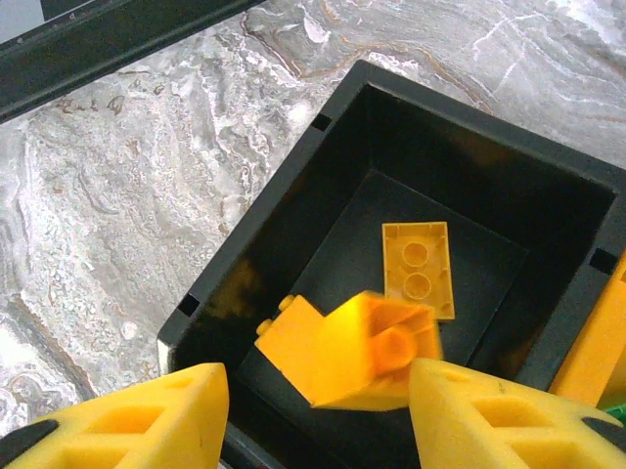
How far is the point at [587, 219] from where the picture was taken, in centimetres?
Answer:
14.6
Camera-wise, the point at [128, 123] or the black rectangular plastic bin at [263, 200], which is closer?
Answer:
black rectangular plastic bin at [263, 200]
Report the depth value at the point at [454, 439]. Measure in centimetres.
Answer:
6.6
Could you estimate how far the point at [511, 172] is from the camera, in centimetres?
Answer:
15.8
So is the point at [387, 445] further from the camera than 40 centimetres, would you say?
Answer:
no
